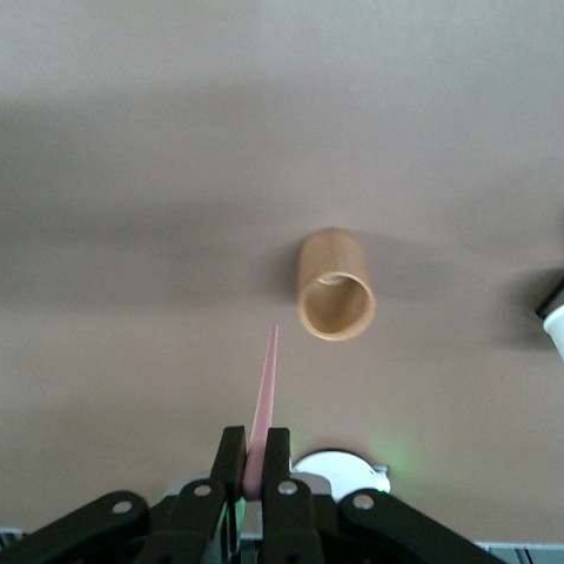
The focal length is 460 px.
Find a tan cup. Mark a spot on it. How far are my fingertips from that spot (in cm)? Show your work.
Where the fingertips would meet: at (257, 449), depth ≈ 16.4 cm
Tan cup: at (336, 289), depth ≈ 55.5 cm
Forward = object depth - fingertip depth = 55.5 - 16.4 = 39.1 cm
Right of the fingertips ≈ 7.1 cm
Down from the fingertips ≈ -5.3 cm
Distance = √(forward² + right² + down²) = √(39.1² + 7.1² + (-5.3)²) = 40.1 cm
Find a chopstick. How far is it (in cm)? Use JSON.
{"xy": [262, 400], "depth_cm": 19.1}
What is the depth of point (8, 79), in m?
0.490
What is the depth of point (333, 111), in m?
0.493
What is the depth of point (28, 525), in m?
0.919
